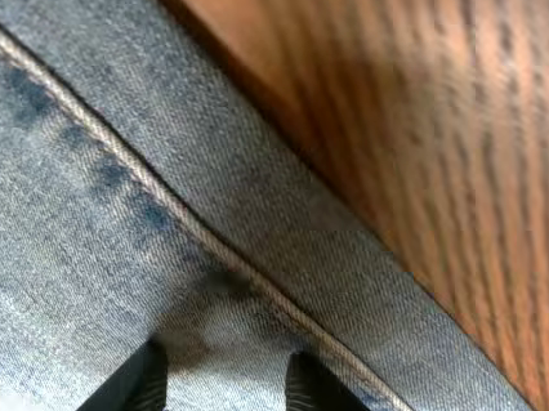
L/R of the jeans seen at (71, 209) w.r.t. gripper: left
